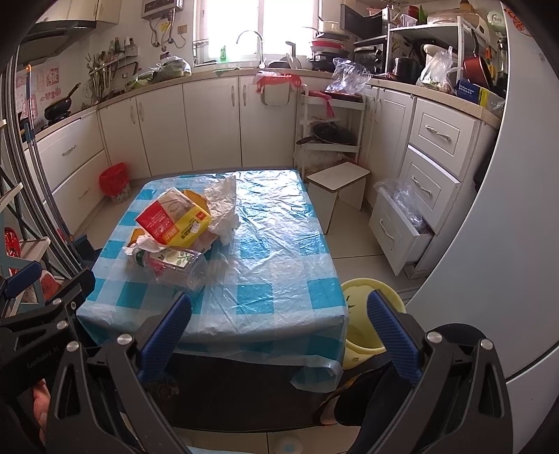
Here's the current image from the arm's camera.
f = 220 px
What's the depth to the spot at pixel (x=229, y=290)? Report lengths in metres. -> The depth is 0.323 metres.
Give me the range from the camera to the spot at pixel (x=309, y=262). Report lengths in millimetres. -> 369 millimetres, roughly.
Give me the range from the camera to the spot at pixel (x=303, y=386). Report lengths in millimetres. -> 378 millimetres from the camera.
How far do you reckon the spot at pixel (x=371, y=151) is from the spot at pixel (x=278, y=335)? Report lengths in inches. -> Straight line: 43.4 inches.
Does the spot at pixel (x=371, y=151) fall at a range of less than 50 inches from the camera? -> yes
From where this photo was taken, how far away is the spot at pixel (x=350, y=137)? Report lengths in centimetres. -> Looks like 118.8 centimetres.
